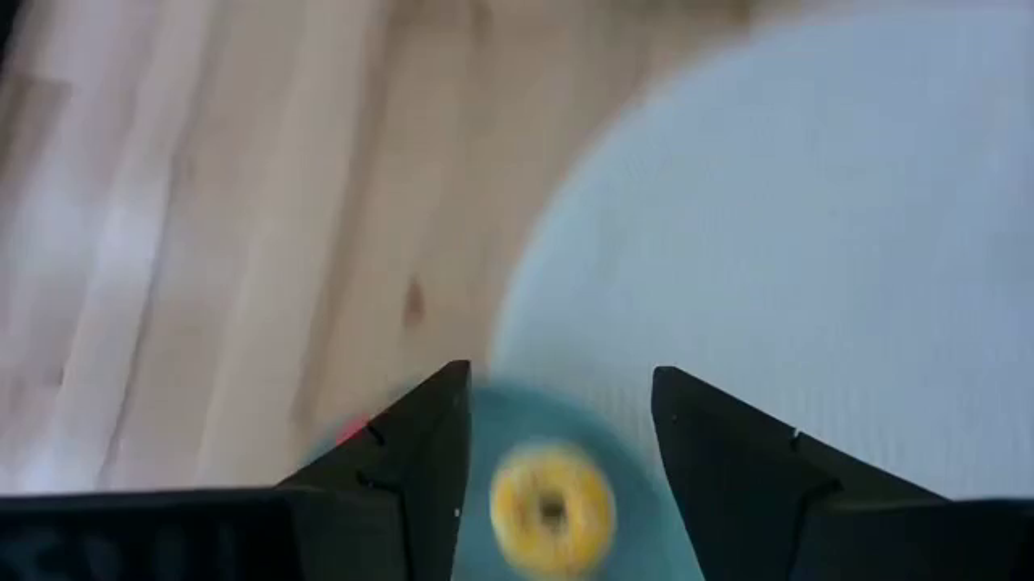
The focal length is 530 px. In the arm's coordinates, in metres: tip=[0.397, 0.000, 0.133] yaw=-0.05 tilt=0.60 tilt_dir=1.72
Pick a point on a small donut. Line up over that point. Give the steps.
Small donut: pixel (551, 502)
Spot straight below the gripper: (583, 403)
Error right in the image ≈ -0.014 m
Error up in the image ≈ -0.039 m
Image right, in the arm's axes = (cos(yaw), sin(yaw)) = (cos(-0.05), sin(-0.05)) = (0.999, -0.050)
Image up, in the arm's axes = (-sin(yaw), cos(yaw)) = (0.050, 0.999)
Move = error right · image right + error up · image up = -0.014 · (0.999, -0.050) + (-0.039) · (0.050, 0.999) = (-0.016, -0.038) m
Target = tip + move = (0.397, 0.000) + (-0.016, -0.038) = (0.381, -0.038) m
Distance to move = √((-0.016)² + (-0.038)²) = 0.041 m
Already lined up (within 0.02 m)? 0.041 ≥ 0.02, so no
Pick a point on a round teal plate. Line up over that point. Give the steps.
Round teal plate: pixel (519, 417)
Spot straight below the gripper: (583, 403)
Error right in the image ≈ -0.028 m
Error up in the image ≈ -0.005 m
Image right, in the arm's axes = (cos(yaw), sin(yaw)) = (cos(-0.05), sin(-0.05)) = (0.999, -0.050)
Image up, in the arm's axes = (-sin(yaw), cos(yaw)) = (0.050, 0.999)
Move = error right · image right + error up · image up = -0.028 · (0.999, -0.050) + (-0.005) · (0.050, 0.999) = (-0.028, -0.004) m
Target = tip + move = (0.397, 0.000) + (-0.028, -0.004) = (0.369, -0.004) m
Distance to move = √((-0.028)² + (-0.004)²) = 0.028 m
Already lined up (within 0.02 m)? 0.028 ≥ 0.02, so no
